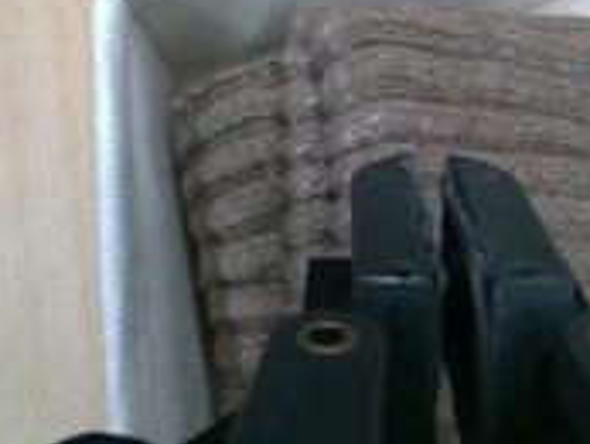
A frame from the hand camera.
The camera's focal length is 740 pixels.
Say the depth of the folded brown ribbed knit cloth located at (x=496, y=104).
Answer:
In this image, the depth of the folded brown ribbed knit cloth located at (x=496, y=104) is roughly 140 millimeters.
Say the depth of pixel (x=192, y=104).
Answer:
In this image, the depth of pixel (x=192, y=104) is roughly 146 millimeters.
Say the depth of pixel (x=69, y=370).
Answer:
In this image, the depth of pixel (x=69, y=370) is roughly 213 millimeters.
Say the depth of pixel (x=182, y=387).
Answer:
In this image, the depth of pixel (x=182, y=387) is roughly 116 millimeters.
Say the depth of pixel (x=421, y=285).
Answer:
In this image, the depth of pixel (x=421, y=285) is roughly 78 millimeters.
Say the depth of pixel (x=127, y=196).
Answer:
In this image, the depth of pixel (x=127, y=196) is roughly 120 millimeters.
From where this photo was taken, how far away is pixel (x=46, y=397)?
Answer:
As far as I can tell, pixel (x=46, y=397) is 212 millimeters from the camera.
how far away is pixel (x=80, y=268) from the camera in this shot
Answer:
The camera is separated from pixel (x=80, y=268) by 218 millimeters.
